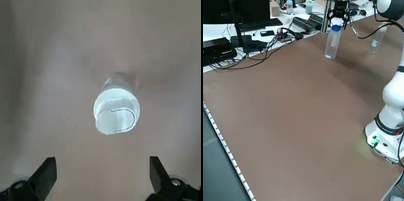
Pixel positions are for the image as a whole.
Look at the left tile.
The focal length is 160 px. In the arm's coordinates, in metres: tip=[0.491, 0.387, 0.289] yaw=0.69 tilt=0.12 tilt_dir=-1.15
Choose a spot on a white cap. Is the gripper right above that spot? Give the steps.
White cap: at (116, 109)
Going straight down, the gripper lands at: (113, 97)
Offset right in the picture ≈ 0.010 m
Offset up in the picture ≈ 0.039 m, after correcting for the viewing angle (in raw pixels, the point is below the landing spot)
Picture right, in the arm's axes = (cos(yaw), sin(yaw)) = (cos(0.69), sin(0.69)) = (0.771, 0.637)
Picture up, in the arm's axes = (-sin(yaw), cos(yaw)) = (-0.637, 0.771)
Move = offset right · picture right + offset up · picture up = 0.010 · (0.771, 0.637) + 0.039 · (-0.637, 0.771) = (-0.017, 0.036) m
Target = tip + move = (0.491, 0.387) + (-0.017, 0.036) = (0.474, 0.423) m
Distance to move = √((-0.017)² + 0.036²) = 0.040 m
Lined up (within 0.02 m)? 0.040 ≥ 0.02, so no
